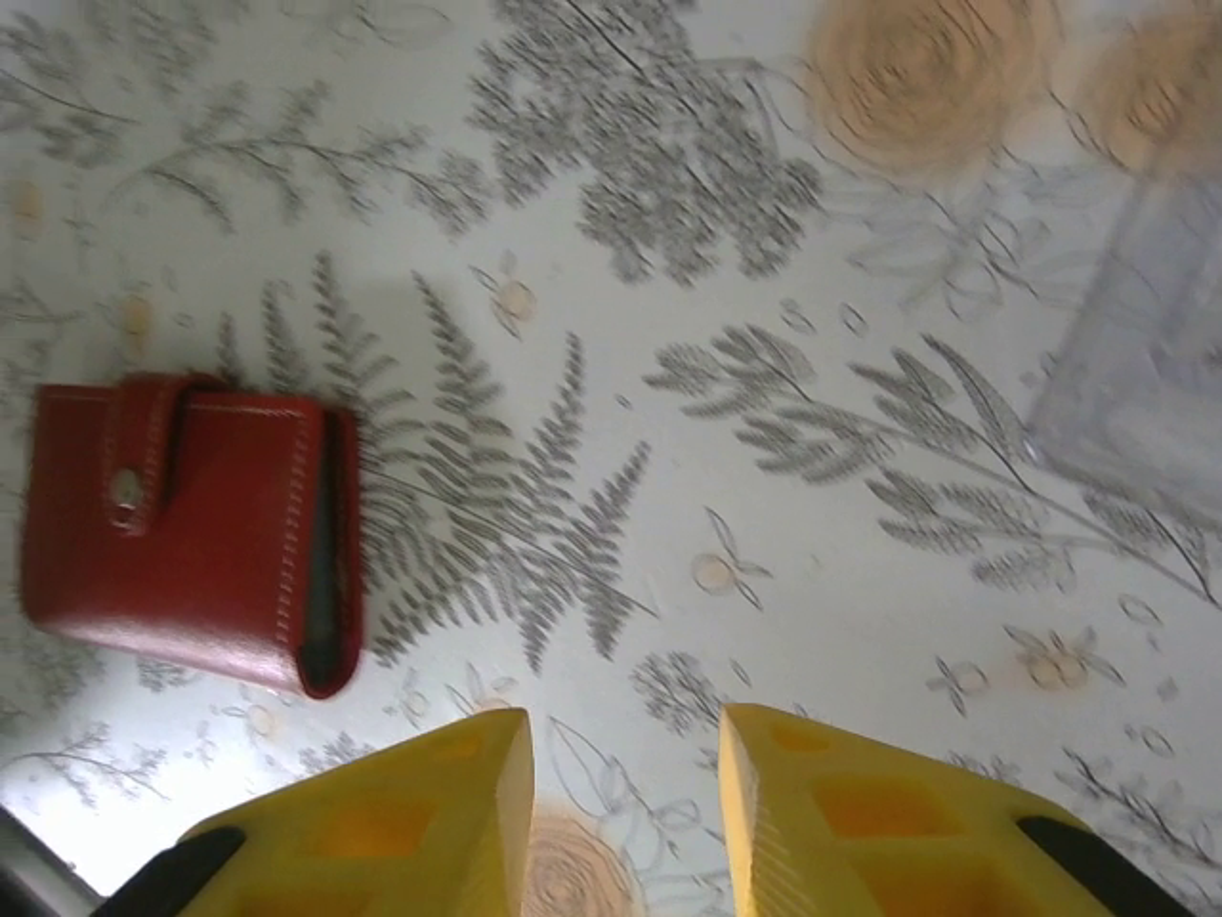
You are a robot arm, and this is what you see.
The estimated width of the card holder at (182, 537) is 7.4 cm.
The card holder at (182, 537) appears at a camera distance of 18.3 cm.
